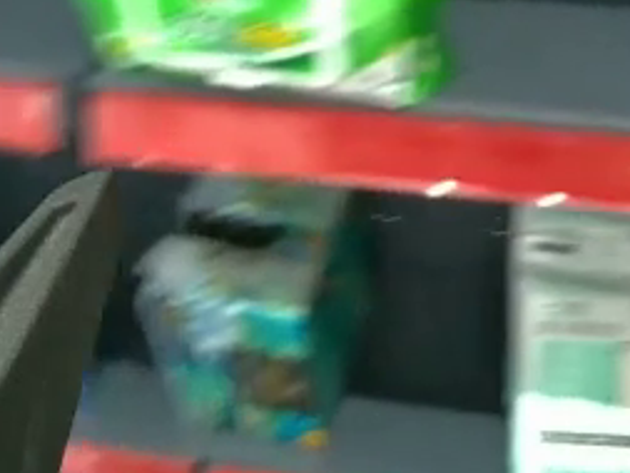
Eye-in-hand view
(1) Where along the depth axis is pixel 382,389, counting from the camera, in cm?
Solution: The estimated depth of pixel 382,389 from the camera is 76.5 centimetres.
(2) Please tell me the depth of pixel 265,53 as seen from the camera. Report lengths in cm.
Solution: From where the picture was taken, pixel 265,53 is about 42.6 centimetres away.
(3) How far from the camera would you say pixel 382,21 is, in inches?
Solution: The distance from the camera to pixel 382,21 is 15.6 inches.
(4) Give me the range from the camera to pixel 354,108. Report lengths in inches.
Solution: Seen from the camera, pixel 354,108 lies at a depth of 17.2 inches.
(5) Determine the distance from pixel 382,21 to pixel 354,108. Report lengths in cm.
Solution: From pixel 382,21 to pixel 354,108 it is 5.5 centimetres.
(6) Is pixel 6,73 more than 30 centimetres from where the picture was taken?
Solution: yes
